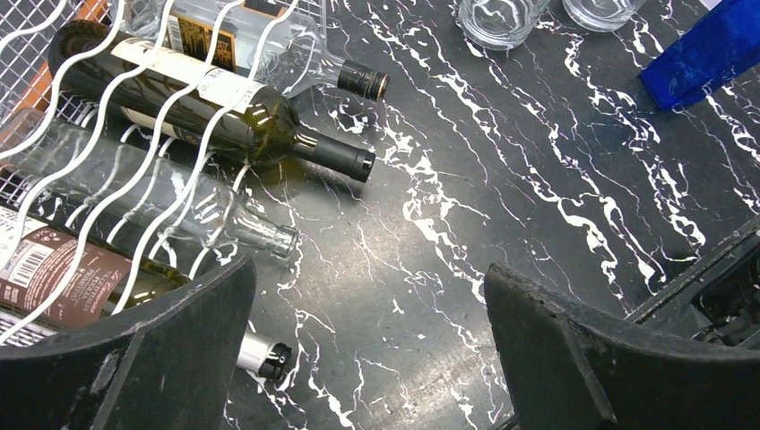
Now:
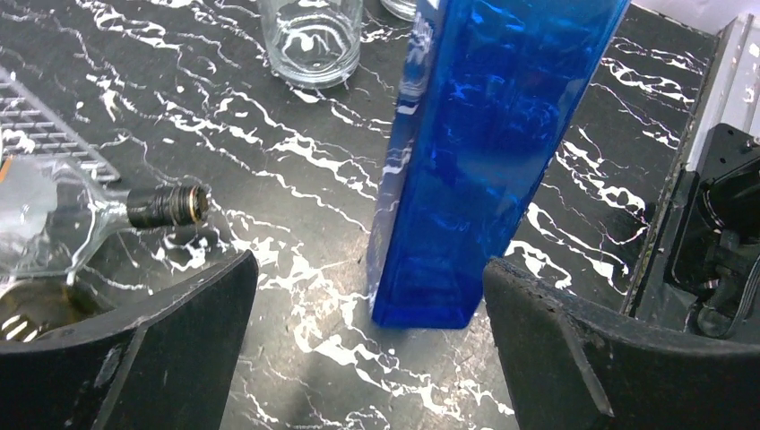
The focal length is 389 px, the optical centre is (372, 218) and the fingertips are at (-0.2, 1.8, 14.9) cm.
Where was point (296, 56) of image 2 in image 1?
[479, 16]
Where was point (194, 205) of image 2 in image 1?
[383, 86]
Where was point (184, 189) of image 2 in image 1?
[379, 73]
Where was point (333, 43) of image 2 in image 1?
[510, 16]
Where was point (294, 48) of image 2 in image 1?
[480, 9]
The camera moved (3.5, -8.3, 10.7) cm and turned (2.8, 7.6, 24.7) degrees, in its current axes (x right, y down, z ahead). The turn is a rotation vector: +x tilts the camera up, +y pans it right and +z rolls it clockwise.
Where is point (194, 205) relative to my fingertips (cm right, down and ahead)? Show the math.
Same point in image 1: (383, 86)
Lens distortion: small
Corrected for the turn = (383, 86) rotated by (-2.8, -7.6, -24.7) degrees = (281, 123)
Shift in x = 281 − 194 = 87 px
Pixels from centre = 281 − 372 = -91 px
Depth = (focal length × move right − pixels from centre × move ahead) ÷ shift = (389 × 3.5 − (-91) × 10.7) ÷ 87 = (1361.5 − (-973.7)) ÷ 87 = 2335.2 ÷ 87 = 26.8 cm
Right of the camera = (x − centre x) × depth ÷ focal length = (194 − 372) × 26.8 ÷ 389 = -12.3 cm
Down from the camera = (y − centre y) × depth ÷ focal length = (205 − 218) × 26.8 ÷ 389 = -0.9 cm
Offset = (right, down, depth) − fingertips = (-12.3, -0.9, 26.8) − (-0.2, 1.8, 14.9) = (-12.1, -2.7, 11.9) cm
Is that point where the fingertips would close? no
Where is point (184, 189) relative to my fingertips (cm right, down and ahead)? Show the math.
Same point in image 1: (379, 73)
Lens distortion: small
Corrected for the turn = (379, 73) rotated by (-2.8, -7.6, -24.7) degrees = (272, 113)
Shift in x = 272 − 184 = 88 px
Pixels from centre = 272 − 372 = -100 px
Depth = (focal length × move right − pixels from centre × move ahead) ÷ shift = (389 × 3.5 − (-100) × 10.7) ÷ 88 = (1361.5 − (-1070)) ÷ 88 = 2431.5 ÷ 88 = 27.6 cm
Right of the camera ≈ -13.5 cm
Down from the camera ≈ -2.1 cm
Offset = (right, down, depth) − fingertips = (-13.5, -2.1, 27.6) − (-0.2, 1.8, 14.9) = (-13.3, -3.9, 12.7) cm
Is that point where the fingertips would close? no
